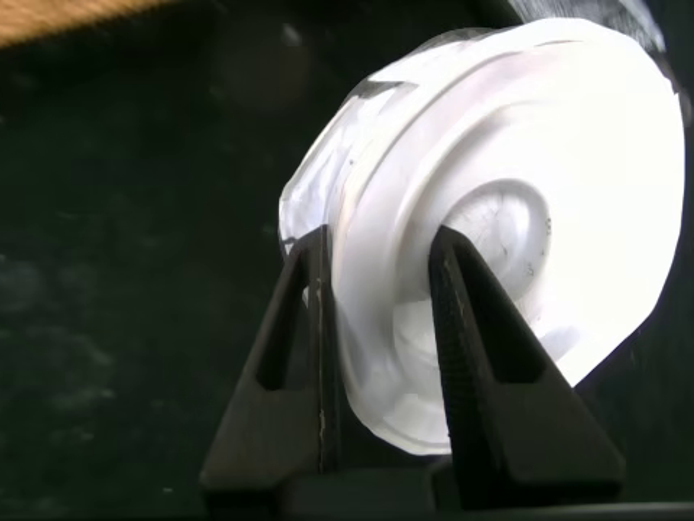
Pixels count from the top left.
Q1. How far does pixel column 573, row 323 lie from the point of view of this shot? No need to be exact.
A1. 14 centimetres

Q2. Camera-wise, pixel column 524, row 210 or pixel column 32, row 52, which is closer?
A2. Pixel column 524, row 210

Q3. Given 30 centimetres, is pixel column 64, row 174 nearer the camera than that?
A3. Yes

